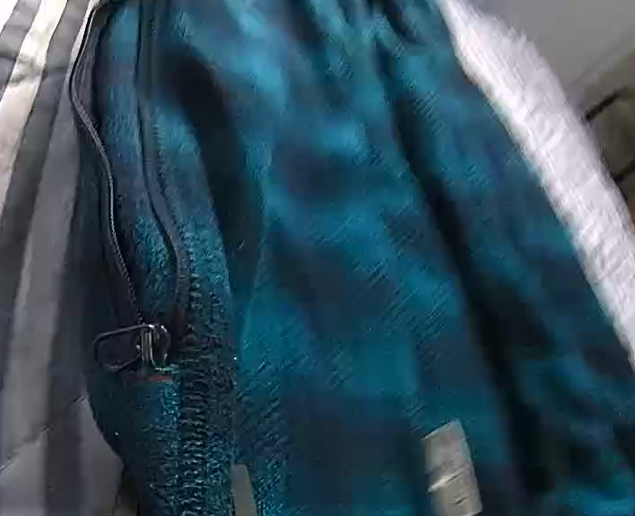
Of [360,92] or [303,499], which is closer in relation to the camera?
[303,499]

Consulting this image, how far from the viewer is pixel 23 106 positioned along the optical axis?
0.181 m

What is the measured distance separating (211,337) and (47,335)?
0.069 metres

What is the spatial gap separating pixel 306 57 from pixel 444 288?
133 mm

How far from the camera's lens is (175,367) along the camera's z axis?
10.2 centimetres

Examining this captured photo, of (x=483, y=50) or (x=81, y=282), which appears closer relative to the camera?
(x=81, y=282)

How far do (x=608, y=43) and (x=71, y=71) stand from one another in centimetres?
245.9

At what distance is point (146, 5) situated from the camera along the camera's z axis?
200 millimetres

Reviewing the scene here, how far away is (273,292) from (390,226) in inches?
2.82

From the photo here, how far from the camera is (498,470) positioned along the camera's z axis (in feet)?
0.659

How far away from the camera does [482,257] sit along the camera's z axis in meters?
0.251

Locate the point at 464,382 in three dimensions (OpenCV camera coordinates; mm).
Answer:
(61, 47, 214)

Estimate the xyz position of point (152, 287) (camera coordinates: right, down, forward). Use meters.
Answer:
(-0.034, 0.006, 0.109)

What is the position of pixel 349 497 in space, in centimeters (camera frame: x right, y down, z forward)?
(1.3, 7.5, 16.5)

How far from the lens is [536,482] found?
0.208m

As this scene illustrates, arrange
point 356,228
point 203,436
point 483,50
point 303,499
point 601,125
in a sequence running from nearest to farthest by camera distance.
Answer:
point 203,436 → point 303,499 → point 356,228 → point 483,50 → point 601,125

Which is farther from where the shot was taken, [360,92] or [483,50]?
[483,50]

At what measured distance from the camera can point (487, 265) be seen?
0.819ft

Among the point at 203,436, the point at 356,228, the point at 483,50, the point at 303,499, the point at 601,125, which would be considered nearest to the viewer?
the point at 203,436

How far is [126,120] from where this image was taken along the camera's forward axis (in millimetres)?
138

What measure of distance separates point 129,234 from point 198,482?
5.6 centimetres

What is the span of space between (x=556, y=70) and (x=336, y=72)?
229.8 centimetres

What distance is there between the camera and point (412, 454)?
18.5 cm
